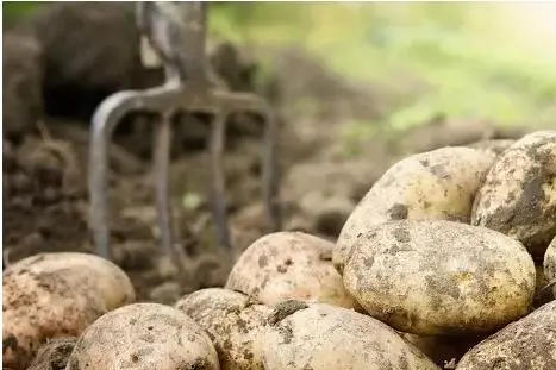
Is the width of the metal tine at x=163, y=182 above 0.09 feet? (Y/N) Answer: N
